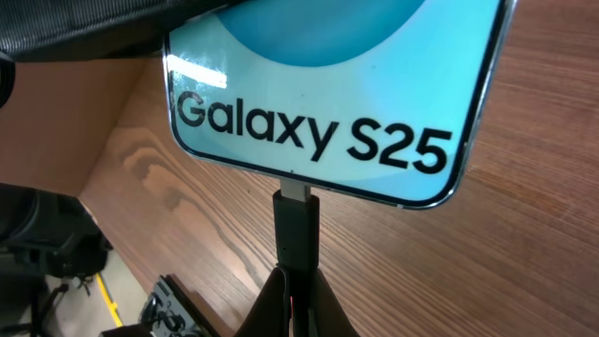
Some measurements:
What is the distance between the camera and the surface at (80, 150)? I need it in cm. 70.3
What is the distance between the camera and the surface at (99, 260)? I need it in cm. 192.1
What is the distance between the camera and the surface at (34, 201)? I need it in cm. 138.8
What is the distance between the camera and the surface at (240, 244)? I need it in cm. 46.4
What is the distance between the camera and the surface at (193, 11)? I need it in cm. 6.5
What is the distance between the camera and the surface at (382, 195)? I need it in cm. 6.5
